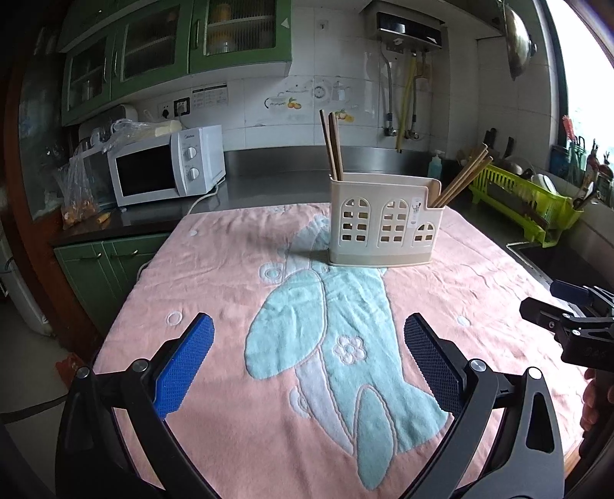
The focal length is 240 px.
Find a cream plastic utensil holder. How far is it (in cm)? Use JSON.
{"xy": [382, 224], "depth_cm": 35.3}
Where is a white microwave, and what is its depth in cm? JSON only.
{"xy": [182, 163], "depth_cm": 69.5}
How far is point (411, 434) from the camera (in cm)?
15.7
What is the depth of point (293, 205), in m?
0.64
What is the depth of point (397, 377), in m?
0.22
